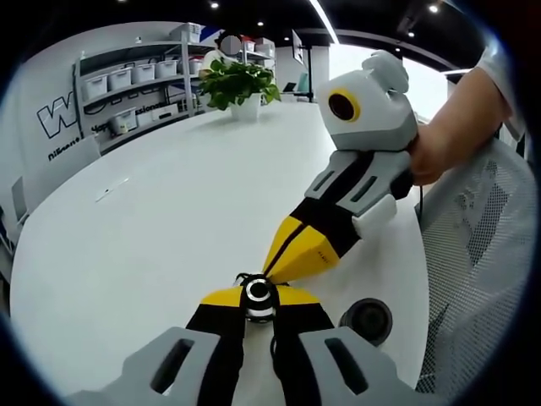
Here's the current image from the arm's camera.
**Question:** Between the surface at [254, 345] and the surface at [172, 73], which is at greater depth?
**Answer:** That would be the surface at [172, 73].

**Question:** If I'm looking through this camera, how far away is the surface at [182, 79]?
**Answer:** Somewhere near 180.9 centimetres.

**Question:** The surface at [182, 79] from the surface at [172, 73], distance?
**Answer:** I'd say 29.4 centimetres.

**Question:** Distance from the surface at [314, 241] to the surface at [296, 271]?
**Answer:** Best guess: 2.4 centimetres.

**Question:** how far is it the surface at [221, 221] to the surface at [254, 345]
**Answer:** 14.7 centimetres or so.

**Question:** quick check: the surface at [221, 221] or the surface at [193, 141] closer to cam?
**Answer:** Going with the surface at [221, 221].

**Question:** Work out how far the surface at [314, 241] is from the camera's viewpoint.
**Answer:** That's 10.5 centimetres.

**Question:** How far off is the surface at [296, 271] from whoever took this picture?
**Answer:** It's roughly 11.1 centimetres from the lens.

